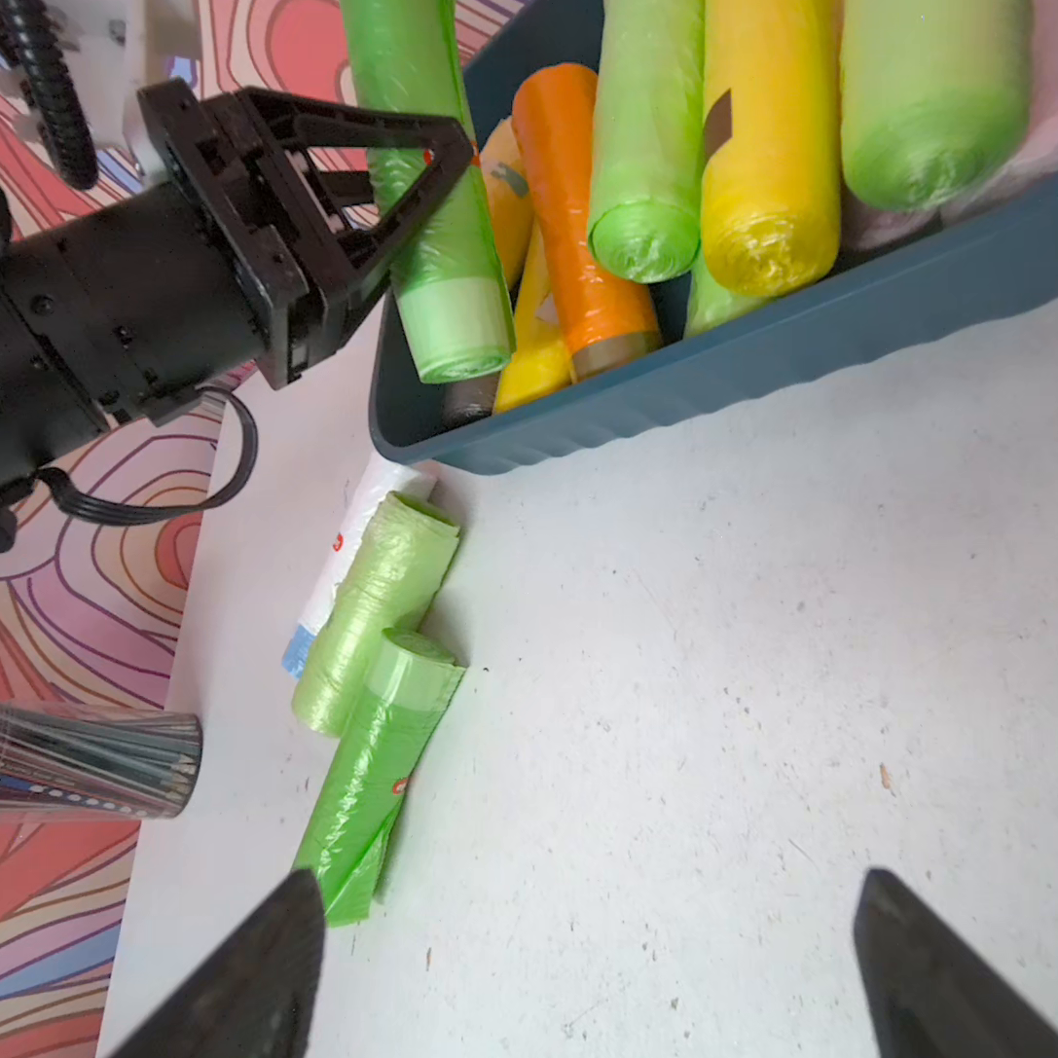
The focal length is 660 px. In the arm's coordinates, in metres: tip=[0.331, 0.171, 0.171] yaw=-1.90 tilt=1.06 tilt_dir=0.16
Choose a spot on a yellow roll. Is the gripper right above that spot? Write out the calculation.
Yellow roll: at (771, 65)
Going straight down, the gripper lands at: (913, 878)
Offset right in the image: about 0.024 m (as if seen from straight overhead; perspective puts the point's pixel left of the landing spot)
Offset up in the image: about 0.231 m
Image right, in the arm's axes = (cos(yaw), sin(yaw)) = (cos(-1.90), sin(-1.90)) = (-0.323, -0.946)
Image up, in the arm's axes = (-sin(yaw), cos(yaw)) = (0.946, -0.323)
Move = offset right * image right + offset up * image up = 0.024 * (-0.323, -0.946) + 0.231 * (0.946, -0.323) = (0.211, -0.097) m
Target = tip + move = (0.331, 0.171) + (0.211, -0.097) = (0.542, 0.074) m
Distance to move = sqrt(0.211^2 + (-0.097)^2) = 0.232 m
Lined up (within 0.02 m)? 0.232 >= 0.02, so no
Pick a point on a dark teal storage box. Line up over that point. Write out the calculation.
Dark teal storage box: at (999, 264)
Going straight down, the gripper lands at: (913, 878)
Offset right in the image: about 0.067 m
Offset up in the image: about 0.148 m
Image right, in the arm's axes = (cos(yaw), sin(yaw)) = (cos(-1.90), sin(-1.90)) = (-0.323, -0.946)
Image up, in the arm's axes = (-sin(yaw), cos(yaw)) = (0.946, -0.323)
Move = offset right * image right + offset up * image up = 0.067 * (-0.323, -0.946) + 0.148 * (0.946, -0.323) = (0.118, -0.111) m
Target = tip + move = (0.331, 0.171) + (0.118, -0.111) = (0.449, 0.060) m
Distance to move = sqrt(0.118^2 + (-0.111)^2) = 0.162 m
Already lined up (within 0.02 m)? 0.162 >= 0.02, so no
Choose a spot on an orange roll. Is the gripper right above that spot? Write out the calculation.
Orange roll: at (609, 321)
Going straight down, the gripper lands at: (913, 878)
Offset right in the image: about -0.074 m
Offset up in the image: about 0.207 m
Image right, in the arm's axes = (cos(yaw), sin(yaw)) = (cos(-1.90), sin(-1.90)) = (-0.323, -0.946)
Image up, in the arm's axes = (-sin(yaw), cos(yaw)) = (0.946, -0.323)
Move = offset right * image right + offset up * image up = -0.074 * (-0.323, -0.946) + 0.207 * (0.946, -0.323) = (0.220, 0.003) m
Target = tip + move = (0.331, 0.171) + (0.220, 0.003) = (0.551, 0.174) m
Distance to move = sqrt(0.220^2 + 0.003^2) = 0.220 m
Lined up (within 0.02 m)? 0.220 >= 0.02, so no
